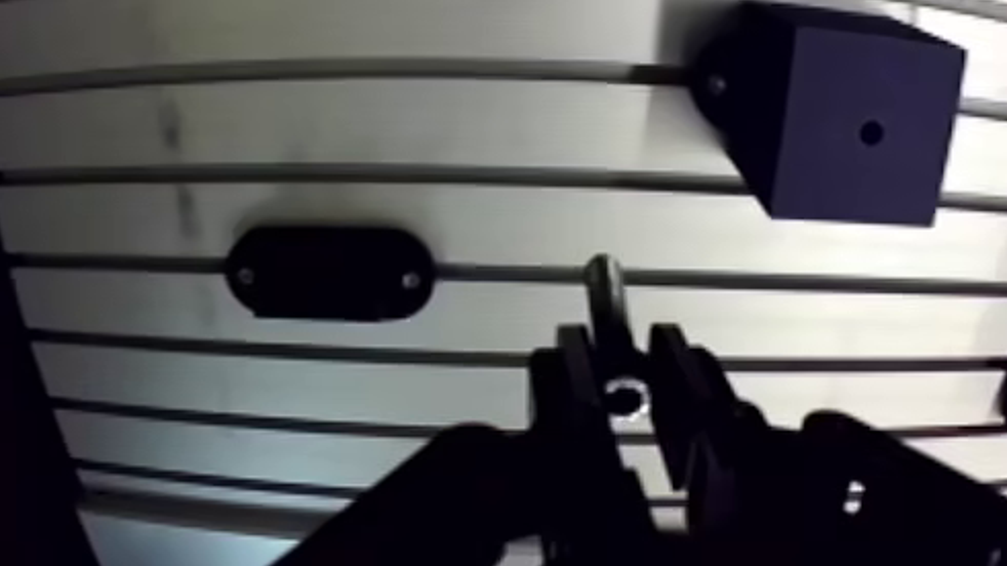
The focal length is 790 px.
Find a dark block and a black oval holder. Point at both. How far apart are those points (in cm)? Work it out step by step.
Dark block: pixel (821, 85), depth ≈ 25.9 cm
Black oval holder: pixel (310, 271), depth ≈ 36.8 cm
Offset in the image plane ≈ 21.3 cm
Depth offset = 36.8 − 25.9 = 10.9 cm
Total distance = √(offset in the image plane² + depth offset²) = √(21.3² + 10.9²) = 23.9 cm
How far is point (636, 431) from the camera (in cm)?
42.4
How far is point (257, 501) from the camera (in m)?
0.47
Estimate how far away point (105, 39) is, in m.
0.33
